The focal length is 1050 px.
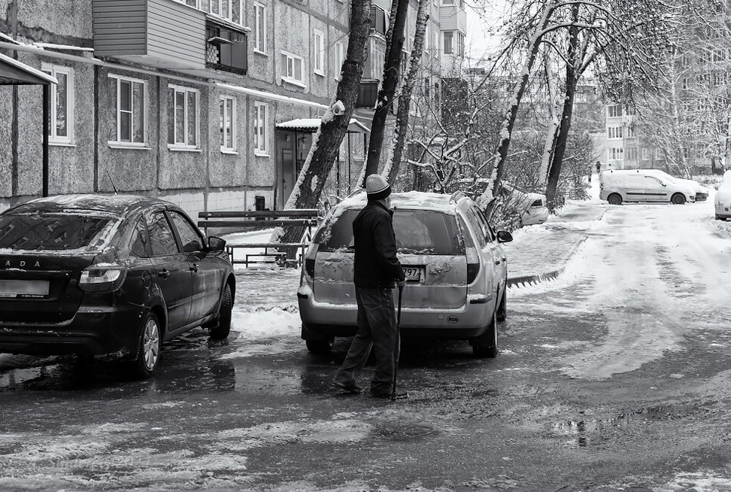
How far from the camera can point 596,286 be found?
16960mm

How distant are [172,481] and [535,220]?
2922 cm

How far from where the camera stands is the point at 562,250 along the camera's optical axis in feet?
74.5

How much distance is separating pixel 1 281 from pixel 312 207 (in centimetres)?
1149

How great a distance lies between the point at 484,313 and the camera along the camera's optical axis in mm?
9560

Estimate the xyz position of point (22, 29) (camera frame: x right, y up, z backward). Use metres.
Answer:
(-6.21, 3.91, -18.95)

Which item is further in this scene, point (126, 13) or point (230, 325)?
point (126, 13)

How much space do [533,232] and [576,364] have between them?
1956 centimetres

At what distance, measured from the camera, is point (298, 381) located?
8740mm

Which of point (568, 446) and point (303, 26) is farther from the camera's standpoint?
point (303, 26)

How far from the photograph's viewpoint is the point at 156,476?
5.67 m

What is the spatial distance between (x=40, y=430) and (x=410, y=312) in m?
3.71

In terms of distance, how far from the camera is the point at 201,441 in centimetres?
649

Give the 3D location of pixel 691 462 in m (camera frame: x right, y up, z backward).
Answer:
(1.86, -1.23, -6.05)

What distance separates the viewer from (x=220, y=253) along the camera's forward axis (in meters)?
11.0

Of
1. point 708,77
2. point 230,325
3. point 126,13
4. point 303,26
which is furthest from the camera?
point 708,77

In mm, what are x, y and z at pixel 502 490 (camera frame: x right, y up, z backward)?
(710, -1262, -5484)

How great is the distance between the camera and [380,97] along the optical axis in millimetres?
19808

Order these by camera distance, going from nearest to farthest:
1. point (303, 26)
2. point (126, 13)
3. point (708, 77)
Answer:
point (126, 13)
point (303, 26)
point (708, 77)

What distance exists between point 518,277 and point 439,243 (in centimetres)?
728

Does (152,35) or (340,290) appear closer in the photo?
(340,290)

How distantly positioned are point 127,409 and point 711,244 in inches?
802

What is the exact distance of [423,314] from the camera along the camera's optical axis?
9.49m
